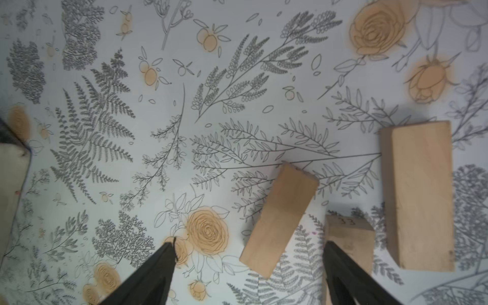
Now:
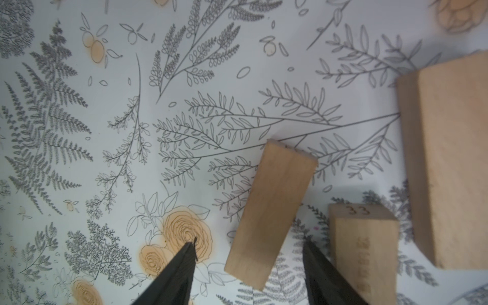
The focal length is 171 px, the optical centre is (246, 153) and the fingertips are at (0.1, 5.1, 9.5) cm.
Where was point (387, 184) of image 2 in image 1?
[370, 204]
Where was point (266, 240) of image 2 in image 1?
[275, 239]
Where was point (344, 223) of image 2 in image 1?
[335, 230]
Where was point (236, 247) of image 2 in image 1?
[250, 243]
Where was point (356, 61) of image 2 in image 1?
[352, 113]
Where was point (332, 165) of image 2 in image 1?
[329, 185]
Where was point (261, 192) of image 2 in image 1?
[275, 201]
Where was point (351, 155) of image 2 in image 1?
[344, 179]
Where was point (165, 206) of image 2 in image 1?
[192, 205]
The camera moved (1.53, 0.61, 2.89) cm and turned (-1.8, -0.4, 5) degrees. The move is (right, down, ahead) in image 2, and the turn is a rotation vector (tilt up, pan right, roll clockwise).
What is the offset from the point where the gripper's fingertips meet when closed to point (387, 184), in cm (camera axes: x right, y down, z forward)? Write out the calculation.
Same point in image 1: (370, 204)
Lens distortion: small, but non-square pixels can throw off triangulation
Estimated depth ~ 8.3 cm
Right of the camera = (x - centre x) * depth / focal length = (387 - 246) * 8.3 / 171 = 6.8 cm
Down from the camera = (y - centre y) * depth / focal length = (184 - 153) * 8.3 / 171 = 1.5 cm
From the fingertips = (right, down, depth) - fingertips = (6.8, 1.5, 8.3) - (0.1, 5.1, 9.5) = (6.7, -3.6, -1.2) cm
Between the fingers? no
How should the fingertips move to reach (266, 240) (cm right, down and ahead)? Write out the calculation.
Same point in image 1: (275, 239)
Lens distortion: small
Corrected for the turn = (275, 239) rotated by (1.8, 0.4, -5) degrees = (283, 230)
Disparity in x = 283 - 266 = 17 px
Pixels from centre = 283 - 246 = 37 px
Depth = (focal length * move right - pixels from centre * move ahead) / disparity = (171 * 1.53 - 37 * 2.89) / 17 = (261.63 - 106.93) / 17 = 154.7 / 17 = 9.1 cm
Right of the camera ~ 1.1 cm
Down from the camera ~ 4.3 cm
From the fingertips = (right, down, depth) - fingertips = (1.1, 4.3, 9.1) - (0.1, 5.1, 9.5) = (1.0, -0.8, -0.4) cm
Between the fingers? yes
